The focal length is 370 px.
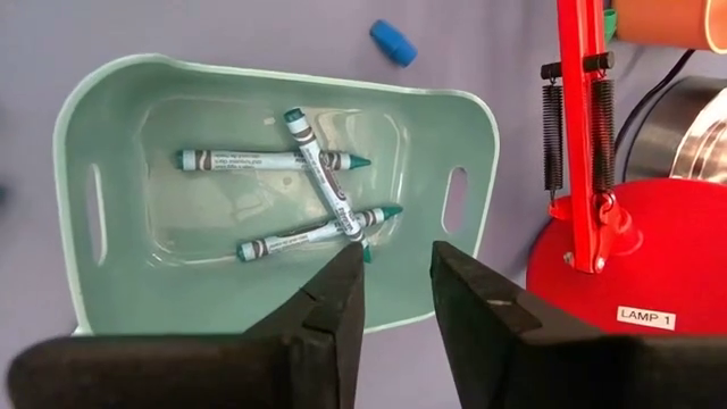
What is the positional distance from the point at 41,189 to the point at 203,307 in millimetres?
78

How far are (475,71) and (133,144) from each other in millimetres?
180

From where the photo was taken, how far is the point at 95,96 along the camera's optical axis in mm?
99

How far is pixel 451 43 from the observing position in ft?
0.663

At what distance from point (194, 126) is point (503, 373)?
0.491ft

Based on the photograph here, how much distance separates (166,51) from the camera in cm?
14.7

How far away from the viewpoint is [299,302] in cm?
7.0

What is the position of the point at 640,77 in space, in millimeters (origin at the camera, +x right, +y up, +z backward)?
(212, 96, -280)

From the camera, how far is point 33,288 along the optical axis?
15.4 cm

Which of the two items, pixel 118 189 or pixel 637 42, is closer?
pixel 118 189

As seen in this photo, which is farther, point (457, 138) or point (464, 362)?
point (457, 138)

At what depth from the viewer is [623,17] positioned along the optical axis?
233mm

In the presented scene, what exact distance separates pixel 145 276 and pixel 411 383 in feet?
0.674

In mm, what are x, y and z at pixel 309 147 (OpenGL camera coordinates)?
(-24, 25, -167)

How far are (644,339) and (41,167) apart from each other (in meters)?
0.188

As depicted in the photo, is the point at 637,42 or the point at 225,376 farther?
the point at 637,42

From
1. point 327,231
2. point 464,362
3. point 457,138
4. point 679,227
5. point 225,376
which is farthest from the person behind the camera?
point 679,227

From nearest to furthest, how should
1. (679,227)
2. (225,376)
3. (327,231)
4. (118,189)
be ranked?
(225,376) → (118,189) → (327,231) → (679,227)

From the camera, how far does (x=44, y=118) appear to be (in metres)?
0.138

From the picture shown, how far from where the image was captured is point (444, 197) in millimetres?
188

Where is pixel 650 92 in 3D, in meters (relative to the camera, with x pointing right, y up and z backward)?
(0.214, 0.082, -0.272)

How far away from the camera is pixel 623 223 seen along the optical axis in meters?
0.222

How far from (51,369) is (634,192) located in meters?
0.307
